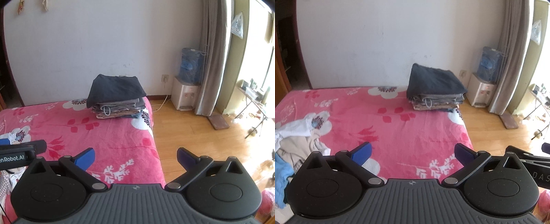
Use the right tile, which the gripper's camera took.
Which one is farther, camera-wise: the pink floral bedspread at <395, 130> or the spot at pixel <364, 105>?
the spot at pixel <364, 105>
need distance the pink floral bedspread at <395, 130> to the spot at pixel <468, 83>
approximately 1.38 m
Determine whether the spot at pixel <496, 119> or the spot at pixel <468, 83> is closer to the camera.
the spot at pixel <496, 119>
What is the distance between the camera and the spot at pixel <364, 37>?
approximately 1.19 m
